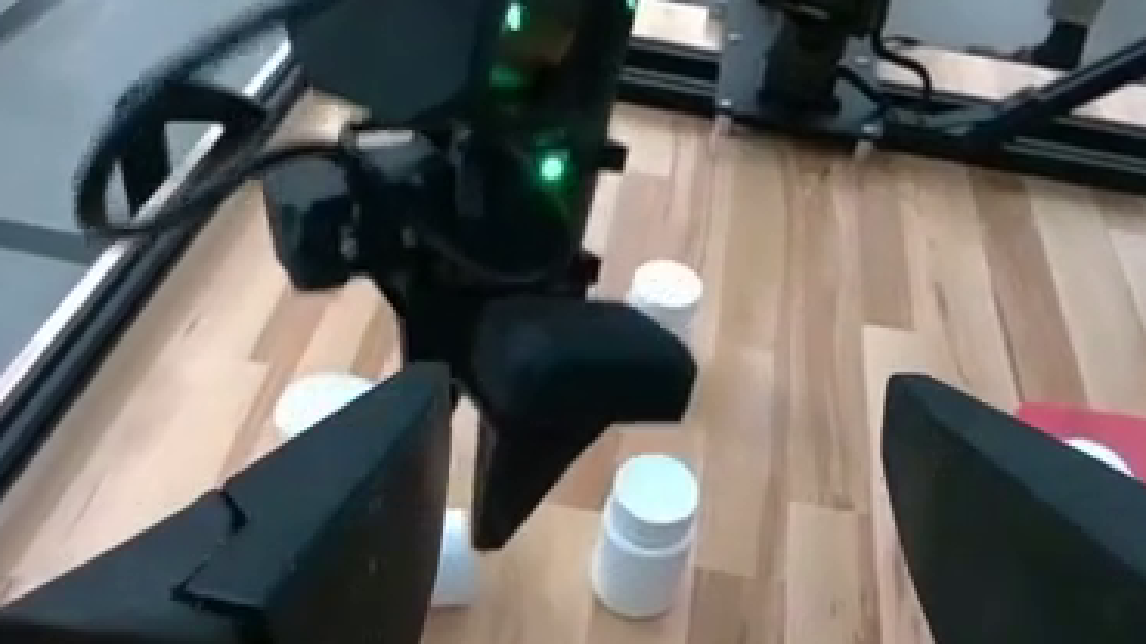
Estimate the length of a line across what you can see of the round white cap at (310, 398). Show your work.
Actual size ≈ 3.8 cm
Edge pixels: (274, 422), (347, 375)
Size in pixels = √((347 − 274)² + (422 − 375)²) = 87 px
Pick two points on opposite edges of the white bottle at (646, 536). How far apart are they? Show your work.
Actual size ≈ 3.8 cm
Edge pixels: (603, 527), (691, 546)
Size in pixels = √((691 − 603)² + (546 − 527)²) = 90 px
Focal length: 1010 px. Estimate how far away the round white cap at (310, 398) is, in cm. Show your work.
Depth = focal length × actual size / size in pixels = 1010 × 3.8 / 87 = 44.1 cm
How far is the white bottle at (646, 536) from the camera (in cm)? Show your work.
Depth = focal length × actual size / size in pixels = 1010 × 3.8 / 90 = 42.6 cm
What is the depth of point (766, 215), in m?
0.690
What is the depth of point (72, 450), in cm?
48.1
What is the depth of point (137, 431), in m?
0.494
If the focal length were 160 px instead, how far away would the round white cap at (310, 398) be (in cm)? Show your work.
Depth = focal length × actual size / size in pixels = 160 × 3.8 / 87 = 7.0 cm
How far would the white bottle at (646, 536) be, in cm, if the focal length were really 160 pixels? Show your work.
Depth = focal length × actual size / size in pixels = 160 × 3.8 / 90 = 6.8 cm
